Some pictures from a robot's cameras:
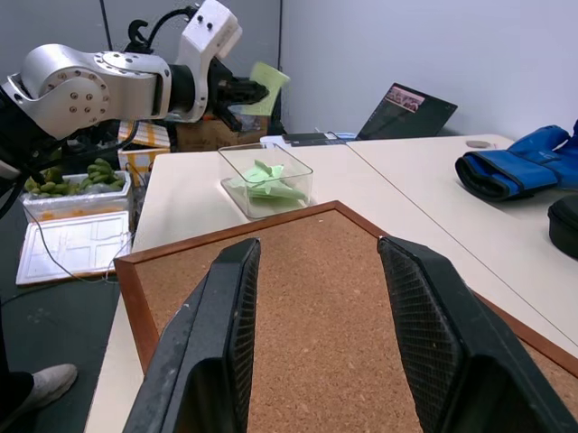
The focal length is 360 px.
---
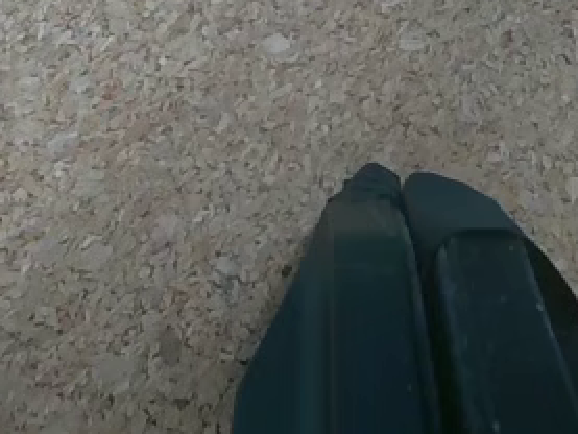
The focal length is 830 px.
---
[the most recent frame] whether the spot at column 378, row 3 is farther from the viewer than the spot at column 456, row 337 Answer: yes
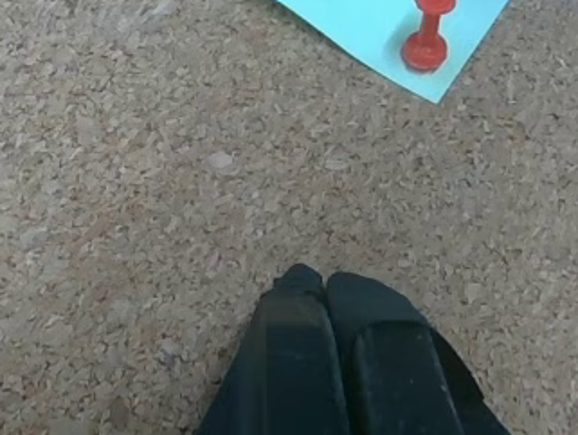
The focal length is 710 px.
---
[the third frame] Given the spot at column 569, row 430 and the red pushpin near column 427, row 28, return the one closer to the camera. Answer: the spot at column 569, row 430
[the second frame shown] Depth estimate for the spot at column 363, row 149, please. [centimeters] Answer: 10.8 centimetres
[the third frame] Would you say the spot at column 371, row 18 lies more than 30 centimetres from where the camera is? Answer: no
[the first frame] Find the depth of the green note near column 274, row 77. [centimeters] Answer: 41.1 centimetres
